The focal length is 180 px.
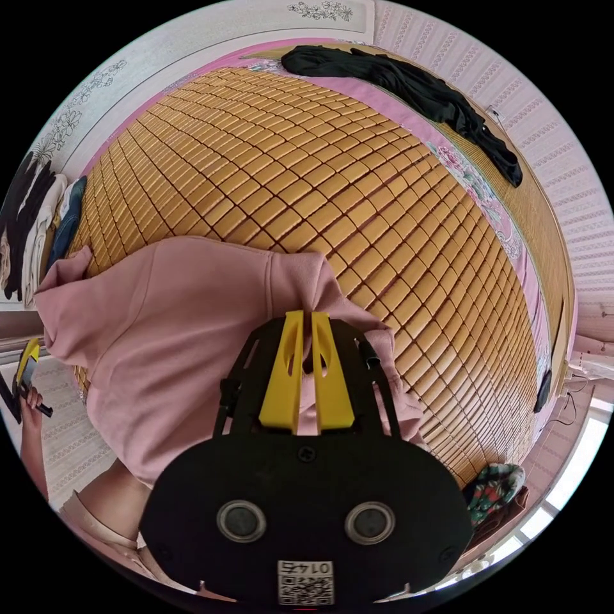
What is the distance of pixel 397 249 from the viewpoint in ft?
0.56

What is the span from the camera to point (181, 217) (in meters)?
0.16

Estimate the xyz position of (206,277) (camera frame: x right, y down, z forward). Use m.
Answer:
(-0.094, -0.033, 0.148)

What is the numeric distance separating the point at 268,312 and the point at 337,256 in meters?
0.08

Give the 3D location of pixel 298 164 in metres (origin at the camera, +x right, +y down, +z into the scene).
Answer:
(-0.011, -0.173, 0.165)

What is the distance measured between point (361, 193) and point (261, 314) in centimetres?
16.7

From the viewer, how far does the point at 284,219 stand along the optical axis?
16.6 cm

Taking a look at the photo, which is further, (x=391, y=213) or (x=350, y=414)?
(x=391, y=213)

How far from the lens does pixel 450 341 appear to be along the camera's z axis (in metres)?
0.17

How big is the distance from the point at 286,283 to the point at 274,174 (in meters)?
0.14

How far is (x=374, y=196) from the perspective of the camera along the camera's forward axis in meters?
0.17

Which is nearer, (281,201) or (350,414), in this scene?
(350,414)

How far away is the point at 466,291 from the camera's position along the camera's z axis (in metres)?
0.17

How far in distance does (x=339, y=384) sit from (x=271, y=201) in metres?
0.18

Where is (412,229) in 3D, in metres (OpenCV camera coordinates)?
(0.120, -0.096, 0.169)

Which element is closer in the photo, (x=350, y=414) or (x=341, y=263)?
(x=350, y=414)

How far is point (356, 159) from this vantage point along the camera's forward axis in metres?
0.17

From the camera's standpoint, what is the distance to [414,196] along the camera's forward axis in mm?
169

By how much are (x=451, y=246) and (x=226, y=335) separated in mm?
273

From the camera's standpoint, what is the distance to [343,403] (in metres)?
0.06

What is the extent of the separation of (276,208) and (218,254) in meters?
0.08
